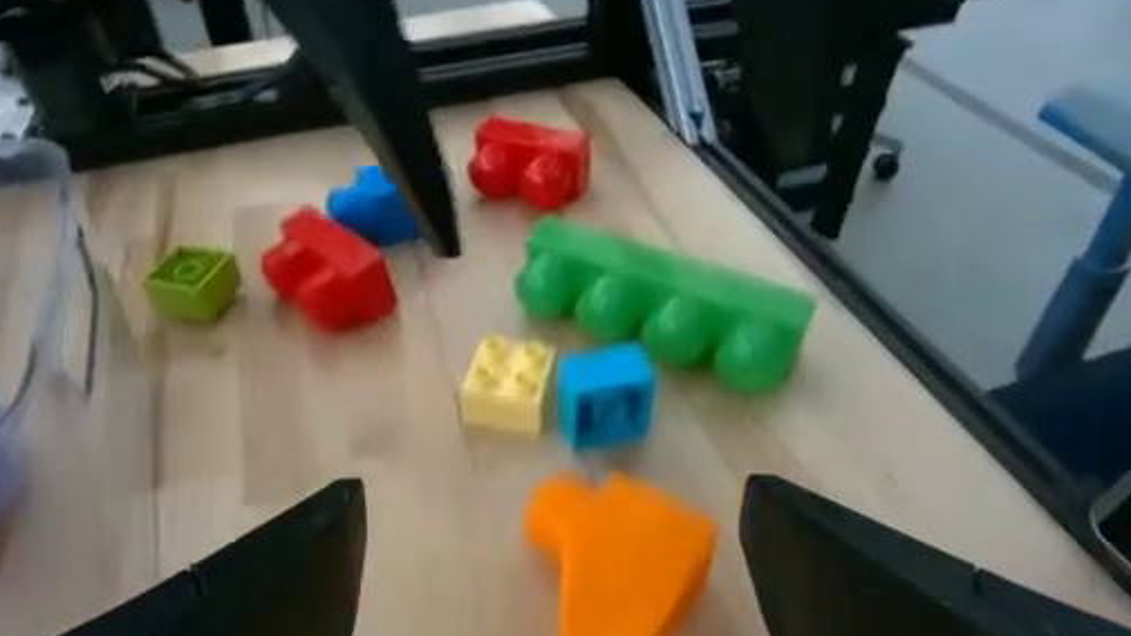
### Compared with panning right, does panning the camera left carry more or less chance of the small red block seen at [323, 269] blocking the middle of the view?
more

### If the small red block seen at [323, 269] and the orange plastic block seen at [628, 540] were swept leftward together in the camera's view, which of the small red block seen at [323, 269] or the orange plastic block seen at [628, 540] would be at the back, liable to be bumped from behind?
the orange plastic block

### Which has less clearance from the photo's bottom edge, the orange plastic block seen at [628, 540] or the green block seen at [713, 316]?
the orange plastic block

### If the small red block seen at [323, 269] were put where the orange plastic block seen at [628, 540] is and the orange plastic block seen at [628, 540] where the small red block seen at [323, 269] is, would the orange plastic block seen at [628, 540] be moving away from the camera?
yes

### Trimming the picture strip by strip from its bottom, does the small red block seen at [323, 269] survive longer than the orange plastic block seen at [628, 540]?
yes

